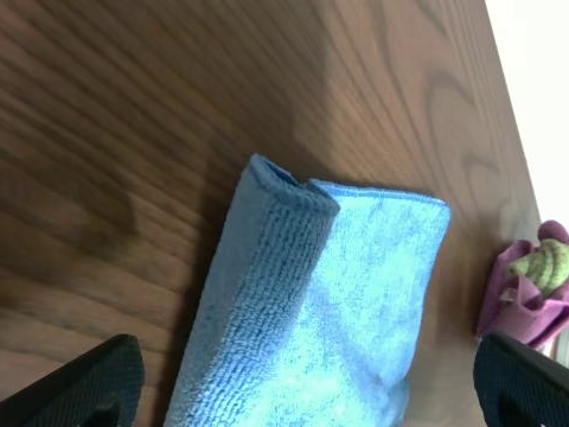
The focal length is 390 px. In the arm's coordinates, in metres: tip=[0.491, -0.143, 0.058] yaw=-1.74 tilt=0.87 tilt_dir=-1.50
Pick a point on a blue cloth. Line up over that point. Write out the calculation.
Blue cloth: pixel (300, 350)
Where the gripper would land: (156, 274)
Offset right in the image ≈ 0.065 m
Offset up in the image ≈ -0.060 m
Image right, in the arm's axes = (cos(yaw), sin(yaw)) = (cos(-1.74), sin(-1.74)) = (-0.168, -0.986)
Image up, in the arm's axes = (-sin(yaw), cos(yaw)) = (0.986, -0.168)
Move = offset right × image right + offset up × image up = 0.065 × (-0.168, -0.986) + (-0.060) × (0.986, -0.168) = (-0.070, -0.054) m
Goal = tip + move = (0.491, -0.143) + (-0.070, -0.054) = (0.421, -0.197) m
Distance to move = √((-0.070)² + (-0.054)²) = 0.088 m
Lined up already (within 0.02 m)? 0.088 ≥ 0.02, so no
